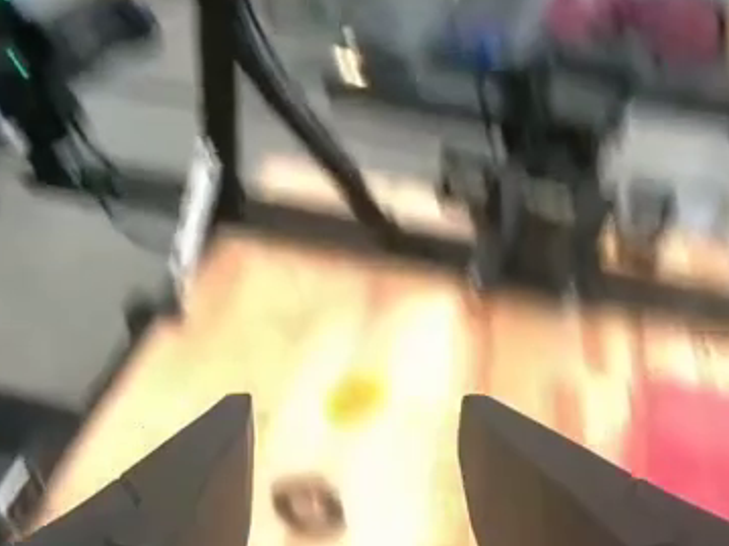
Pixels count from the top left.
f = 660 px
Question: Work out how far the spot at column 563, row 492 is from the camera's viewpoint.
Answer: 7.4 cm

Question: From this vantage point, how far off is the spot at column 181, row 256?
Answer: 72.2 cm

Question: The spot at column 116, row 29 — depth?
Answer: 84.7 cm

